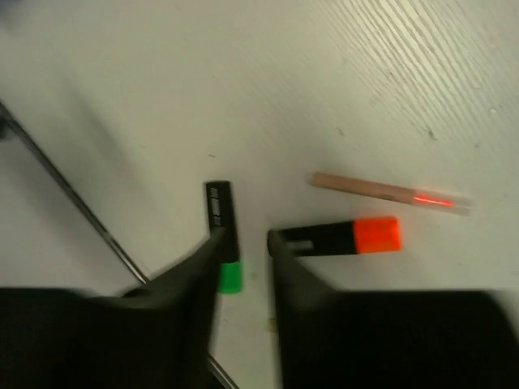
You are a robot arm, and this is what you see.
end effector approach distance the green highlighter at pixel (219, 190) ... 3.7 inches
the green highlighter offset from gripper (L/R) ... left 1.1 inches
